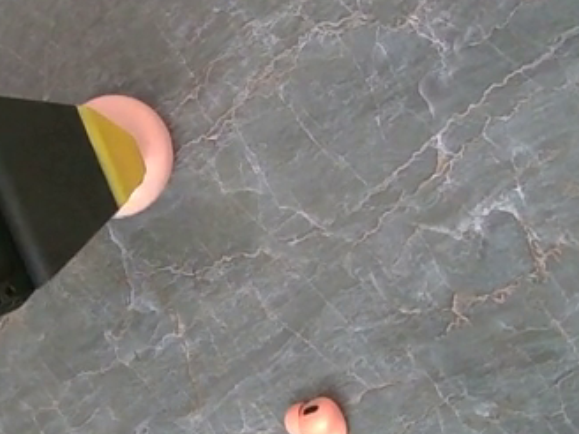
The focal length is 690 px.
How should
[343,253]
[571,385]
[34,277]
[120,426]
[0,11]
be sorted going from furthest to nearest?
[0,11] → [120,426] → [343,253] → [571,385] → [34,277]

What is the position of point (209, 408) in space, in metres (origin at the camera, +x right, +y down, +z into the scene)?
(-0.033, 0.079, 0.277)

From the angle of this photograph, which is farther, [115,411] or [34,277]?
[115,411]

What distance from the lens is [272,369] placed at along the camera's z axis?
27.0 cm

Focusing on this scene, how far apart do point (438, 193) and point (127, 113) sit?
0.123 meters

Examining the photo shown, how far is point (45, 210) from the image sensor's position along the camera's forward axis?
0.197m

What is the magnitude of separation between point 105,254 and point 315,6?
0.434 ft

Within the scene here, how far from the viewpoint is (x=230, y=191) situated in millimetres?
279

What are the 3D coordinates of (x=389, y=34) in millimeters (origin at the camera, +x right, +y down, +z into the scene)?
(35, -66, 264)

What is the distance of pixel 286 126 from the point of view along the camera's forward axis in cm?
27.3

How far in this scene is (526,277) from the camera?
24.7cm

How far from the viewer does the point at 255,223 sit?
27.5cm

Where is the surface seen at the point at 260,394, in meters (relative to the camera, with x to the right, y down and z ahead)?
(-0.012, 0.071, 0.271)

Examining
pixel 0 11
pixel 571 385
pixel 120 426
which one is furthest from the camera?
pixel 0 11

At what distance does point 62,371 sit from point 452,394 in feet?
0.546

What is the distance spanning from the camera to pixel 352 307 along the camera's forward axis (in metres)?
0.263

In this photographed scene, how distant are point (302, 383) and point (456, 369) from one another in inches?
2.24

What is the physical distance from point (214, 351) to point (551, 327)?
0.124 meters

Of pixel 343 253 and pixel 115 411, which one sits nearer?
pixel 343 253

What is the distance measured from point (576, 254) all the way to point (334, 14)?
0.121 metres

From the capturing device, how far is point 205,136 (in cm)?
28.3

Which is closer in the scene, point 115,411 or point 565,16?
point 565,16

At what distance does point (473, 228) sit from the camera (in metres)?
0.253
